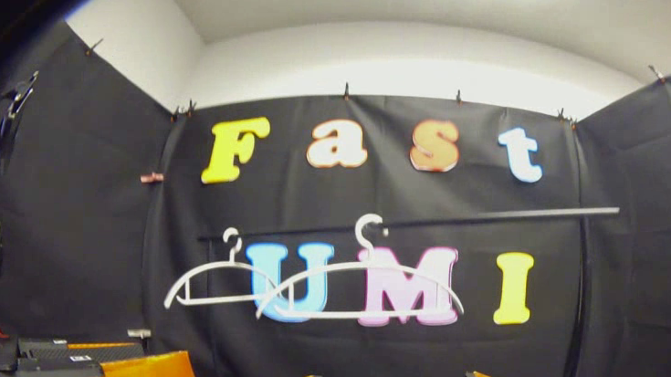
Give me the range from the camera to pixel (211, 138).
1217 millimeters
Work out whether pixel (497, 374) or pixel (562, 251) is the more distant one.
pixel (562, 251)
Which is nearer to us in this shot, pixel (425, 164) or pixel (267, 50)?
pixel (425, 164)
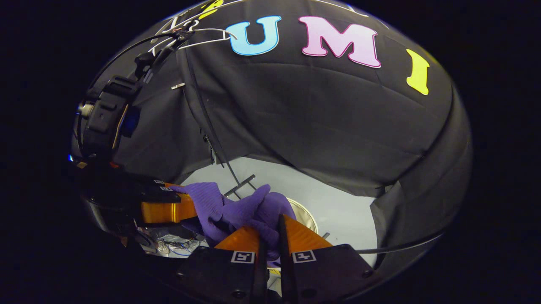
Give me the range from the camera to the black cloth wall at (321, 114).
604 millimeters
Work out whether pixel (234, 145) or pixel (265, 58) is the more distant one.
pixel (234, 145)
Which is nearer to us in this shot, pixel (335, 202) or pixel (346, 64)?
pixel (346, 64)
